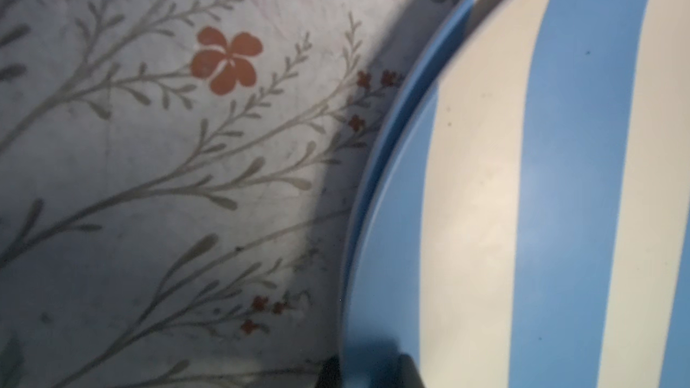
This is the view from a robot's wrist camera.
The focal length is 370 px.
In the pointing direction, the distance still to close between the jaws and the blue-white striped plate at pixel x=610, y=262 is 2.5 cm.
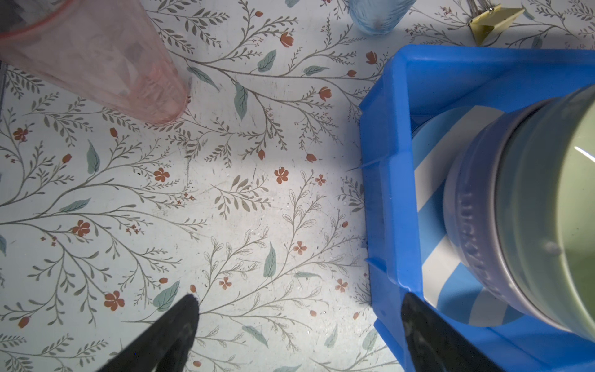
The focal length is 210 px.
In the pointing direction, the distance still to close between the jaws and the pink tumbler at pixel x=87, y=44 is 6.9 cm.
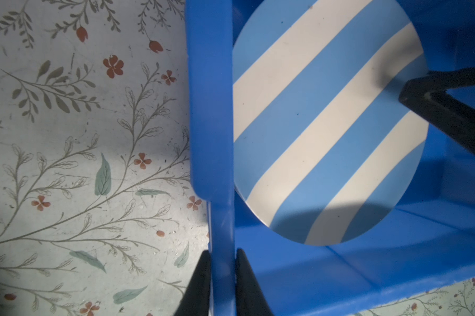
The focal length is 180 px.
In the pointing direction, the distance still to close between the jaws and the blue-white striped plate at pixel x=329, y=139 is 7.8 cm.
